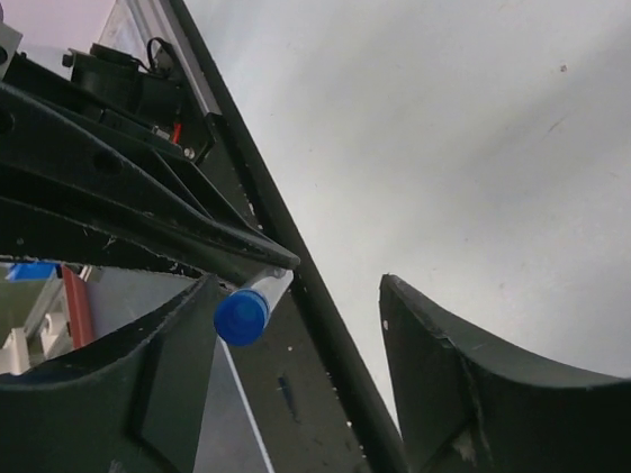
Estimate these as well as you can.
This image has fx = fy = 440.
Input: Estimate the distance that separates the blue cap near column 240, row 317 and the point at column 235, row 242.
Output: 2.3 inches
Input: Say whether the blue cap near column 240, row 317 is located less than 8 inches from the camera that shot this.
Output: yes
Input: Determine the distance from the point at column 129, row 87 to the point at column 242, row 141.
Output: 5.7 inches
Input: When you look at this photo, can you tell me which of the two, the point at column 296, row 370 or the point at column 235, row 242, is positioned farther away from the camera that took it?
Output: the point at column 296, row 370
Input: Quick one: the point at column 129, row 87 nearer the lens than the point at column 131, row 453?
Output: no
